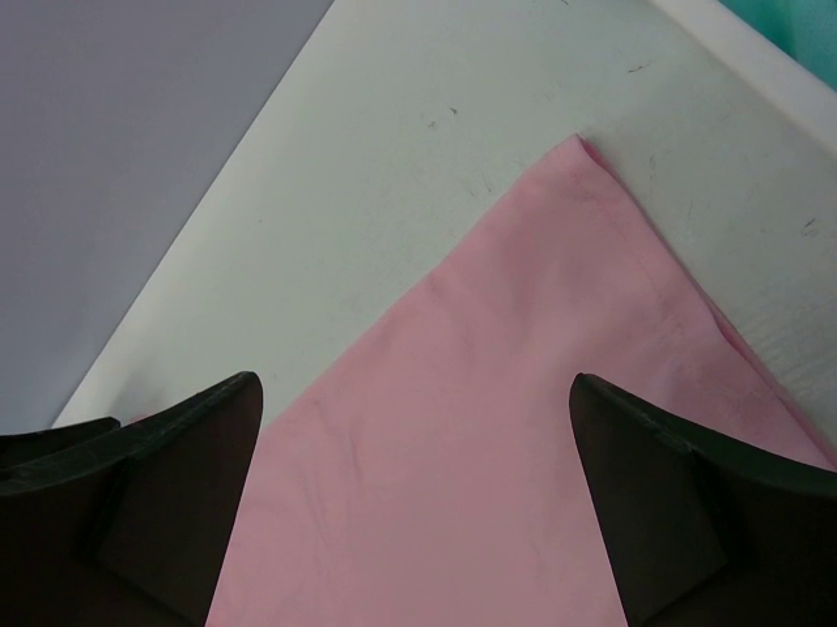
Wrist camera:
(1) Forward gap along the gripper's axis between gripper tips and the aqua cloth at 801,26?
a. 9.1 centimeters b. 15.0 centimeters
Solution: a
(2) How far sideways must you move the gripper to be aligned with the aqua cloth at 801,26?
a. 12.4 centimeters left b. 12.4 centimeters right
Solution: b
